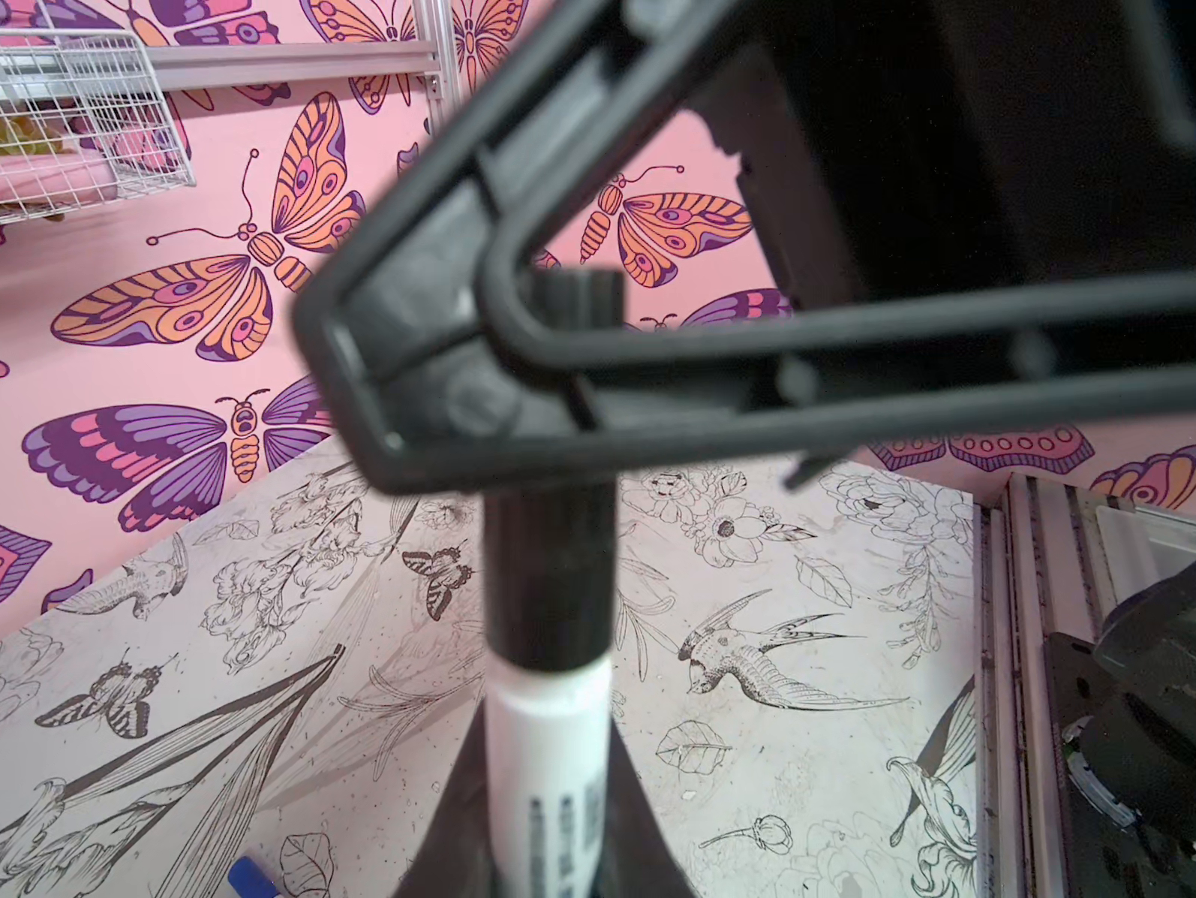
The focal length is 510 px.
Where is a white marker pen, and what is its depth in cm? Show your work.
Position in the image: (536, 806)
Opposite edges: (485, 690), (610, 690)
Span in the image = 610 - 485 = 125 px
Actual span ≈ 1.4 cm
Distance = focal length × actual span / span in the image = 510 × 1.4 / 125 = 5.7 cm
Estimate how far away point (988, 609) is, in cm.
41.1
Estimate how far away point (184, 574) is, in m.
0.503
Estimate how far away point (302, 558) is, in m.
0.509
